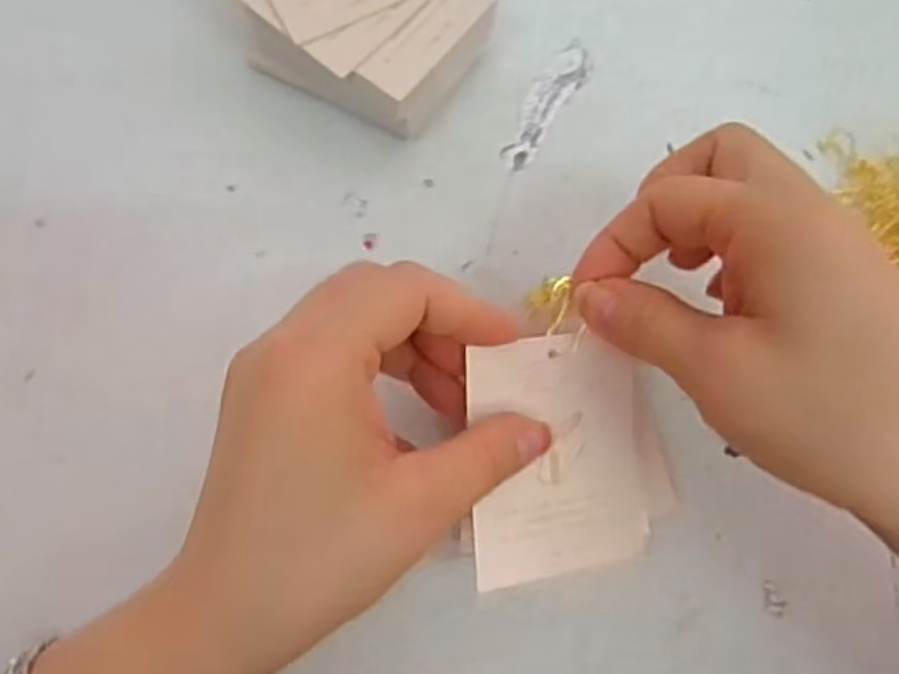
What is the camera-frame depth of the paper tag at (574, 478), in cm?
27.4
